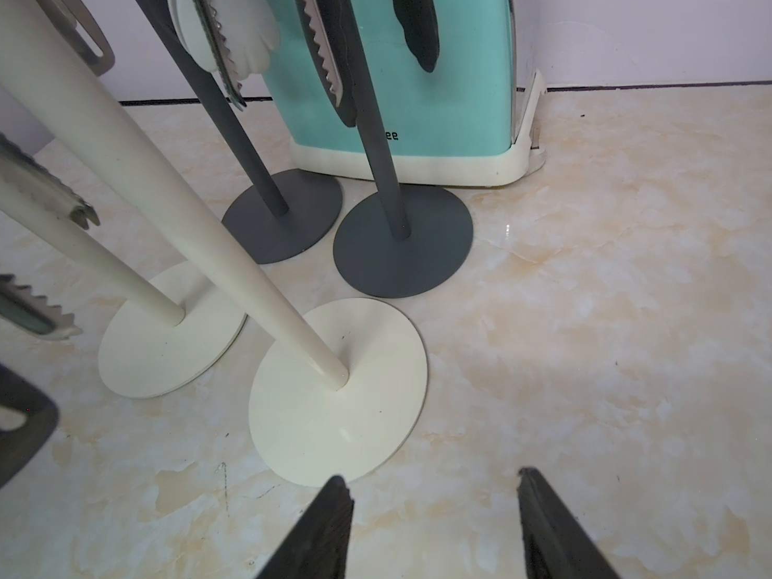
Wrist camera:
- What's the horizontal offset of the mint-green toaster from the tool tip in this view? Use millimeters.
= 16 to the right
- depth of the mint-green toaster
Use millimeters. Just the number.
= 305
- Vertically, in the tool's frame, how far is it from the tool tip's line to the mint-green toaster? Use millimeters.
= 82 up
